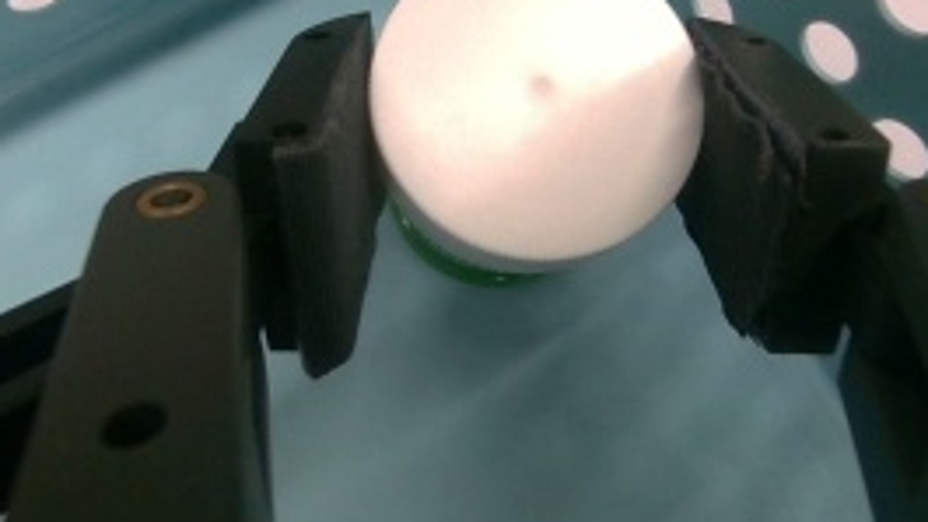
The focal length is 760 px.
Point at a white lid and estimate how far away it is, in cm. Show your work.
Pixel: (534, 75)
Opposite edges: (379, 147), (691, 54)
Size in pixels = √((691 - 379)² + (147 - 54)²) = 326 px
Physical size ≈ 3.7 cm
Distance from the camera = focal length · physical size / size in pixels = 760 · 3.7 / 326 = 8.6 cm
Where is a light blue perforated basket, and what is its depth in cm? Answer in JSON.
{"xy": [29, 29], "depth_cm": 13.1}
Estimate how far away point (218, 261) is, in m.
0.066
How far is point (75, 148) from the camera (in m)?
0.140
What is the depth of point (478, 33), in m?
0.085
